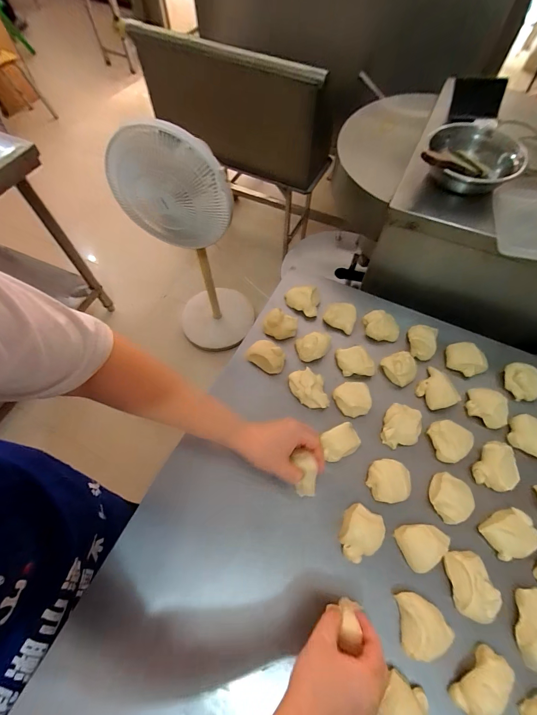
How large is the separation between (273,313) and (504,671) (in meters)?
0.585

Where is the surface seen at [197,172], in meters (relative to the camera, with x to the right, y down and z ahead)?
(-0.177, -0.458, 0.789)

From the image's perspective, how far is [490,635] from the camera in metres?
0.418

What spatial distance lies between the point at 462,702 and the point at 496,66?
5.155ft

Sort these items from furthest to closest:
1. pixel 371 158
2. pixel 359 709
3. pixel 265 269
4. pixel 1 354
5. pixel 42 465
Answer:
pixel 265 269, pixel 371 158, pixel 42 465, pixel 359 709, pixel 1 354

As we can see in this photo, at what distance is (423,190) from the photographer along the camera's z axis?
0.588 meters

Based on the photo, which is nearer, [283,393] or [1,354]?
[1,354]

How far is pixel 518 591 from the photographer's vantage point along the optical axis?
42.7 centimetres

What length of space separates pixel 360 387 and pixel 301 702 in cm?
39.2

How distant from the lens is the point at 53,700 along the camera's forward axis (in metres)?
0.389

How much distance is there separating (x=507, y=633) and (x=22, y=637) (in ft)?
2.129

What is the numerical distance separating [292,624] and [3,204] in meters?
1.491

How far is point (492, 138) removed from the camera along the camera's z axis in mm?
534

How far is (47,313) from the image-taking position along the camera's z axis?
0.984ft

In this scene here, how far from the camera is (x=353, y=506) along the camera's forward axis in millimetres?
470

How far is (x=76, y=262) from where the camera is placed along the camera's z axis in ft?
4.492

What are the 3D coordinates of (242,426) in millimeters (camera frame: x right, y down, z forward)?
(-34, 92, 422)

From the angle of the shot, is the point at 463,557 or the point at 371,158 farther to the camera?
the point at 371,158

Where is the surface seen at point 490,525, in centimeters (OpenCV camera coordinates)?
(32.1, 24.3, 45.9)

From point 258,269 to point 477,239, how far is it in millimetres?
1184

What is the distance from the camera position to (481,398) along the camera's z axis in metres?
0.543

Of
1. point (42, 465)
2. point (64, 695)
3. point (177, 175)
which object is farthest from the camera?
point (177, 175)

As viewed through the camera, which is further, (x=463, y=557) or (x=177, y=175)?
(x=177, y=175)
